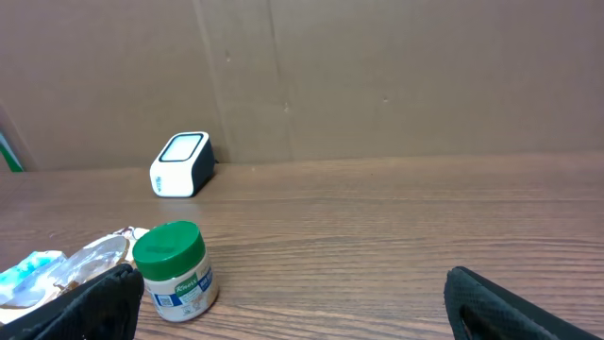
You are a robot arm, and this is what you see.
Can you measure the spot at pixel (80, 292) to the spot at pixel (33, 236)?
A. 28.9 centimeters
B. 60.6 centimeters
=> B
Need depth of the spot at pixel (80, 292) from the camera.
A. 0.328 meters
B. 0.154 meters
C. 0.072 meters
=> C
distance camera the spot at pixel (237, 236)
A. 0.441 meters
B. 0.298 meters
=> A
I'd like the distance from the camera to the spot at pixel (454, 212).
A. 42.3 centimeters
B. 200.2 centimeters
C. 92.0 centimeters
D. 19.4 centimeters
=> A
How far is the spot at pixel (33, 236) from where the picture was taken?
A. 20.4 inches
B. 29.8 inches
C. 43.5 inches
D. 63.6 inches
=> A
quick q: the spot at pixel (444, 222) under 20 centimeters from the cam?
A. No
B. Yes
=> A
